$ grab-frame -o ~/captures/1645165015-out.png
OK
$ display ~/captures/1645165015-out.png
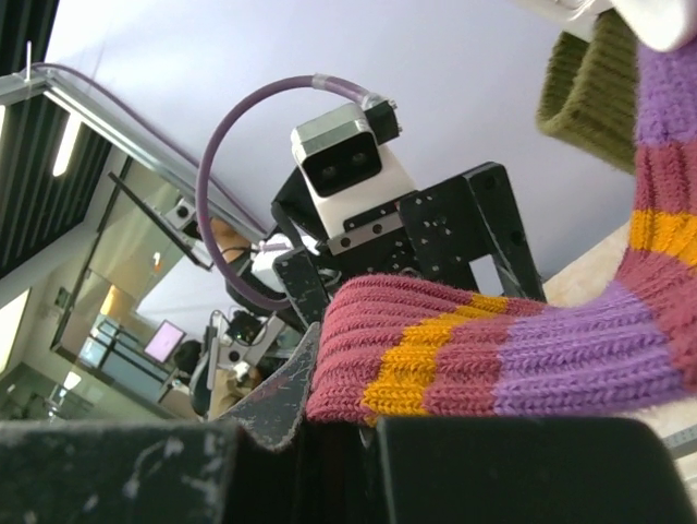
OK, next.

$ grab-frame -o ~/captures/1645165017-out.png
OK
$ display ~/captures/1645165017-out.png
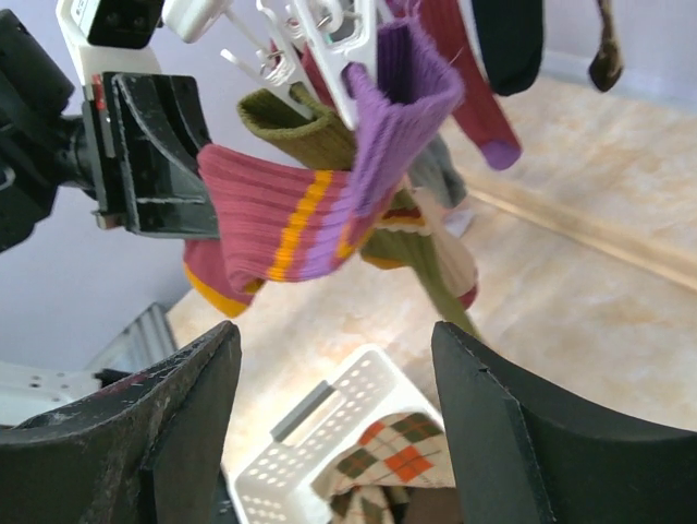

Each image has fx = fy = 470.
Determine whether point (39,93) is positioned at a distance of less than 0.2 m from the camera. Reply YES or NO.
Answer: NO
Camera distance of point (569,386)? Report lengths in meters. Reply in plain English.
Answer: About 0.44 m from the camera.
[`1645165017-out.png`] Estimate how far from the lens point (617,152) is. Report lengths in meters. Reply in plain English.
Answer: It's 0.56 m away.
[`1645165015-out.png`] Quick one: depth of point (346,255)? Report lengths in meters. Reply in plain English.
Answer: Looks like 0.28 m.
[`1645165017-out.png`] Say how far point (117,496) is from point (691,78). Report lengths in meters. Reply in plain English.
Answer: 0.70 m or so.
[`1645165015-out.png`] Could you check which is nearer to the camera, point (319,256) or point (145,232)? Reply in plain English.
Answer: I'd say point (319,256).
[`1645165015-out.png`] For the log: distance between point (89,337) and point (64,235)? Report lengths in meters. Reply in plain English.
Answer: It comes to 0.96 m.
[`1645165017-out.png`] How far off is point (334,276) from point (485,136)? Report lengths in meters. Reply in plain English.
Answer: ~0.28 m
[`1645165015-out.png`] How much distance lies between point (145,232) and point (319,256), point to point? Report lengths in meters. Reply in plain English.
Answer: About 4.29 m apart.
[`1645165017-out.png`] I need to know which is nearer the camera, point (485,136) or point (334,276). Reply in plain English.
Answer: It's point (485,136).
